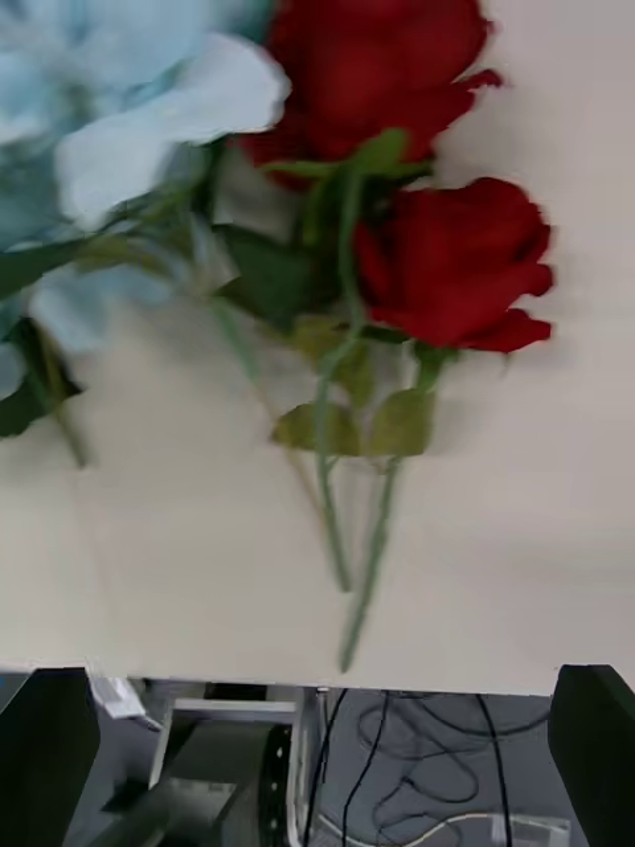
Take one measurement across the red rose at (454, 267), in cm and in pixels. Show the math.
Physical size ≈ 6.8 cm
Edges: (360, 273), (538, 263)
Size in the image = √((538 − 360)² + (273 − 263)²) = 178 px
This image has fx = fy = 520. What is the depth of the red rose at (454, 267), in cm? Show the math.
Distance from the camera = focal length × physical size / size in the image = 520 × 6.8 / 178 = 19.9 cm
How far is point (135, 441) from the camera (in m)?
0.316
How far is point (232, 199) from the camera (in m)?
0.252
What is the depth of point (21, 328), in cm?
29.6
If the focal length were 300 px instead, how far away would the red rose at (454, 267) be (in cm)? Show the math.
Distance from the camera = focal length × physical size / size in the image = 300 × 6.8 / 178 = 11.5 cm
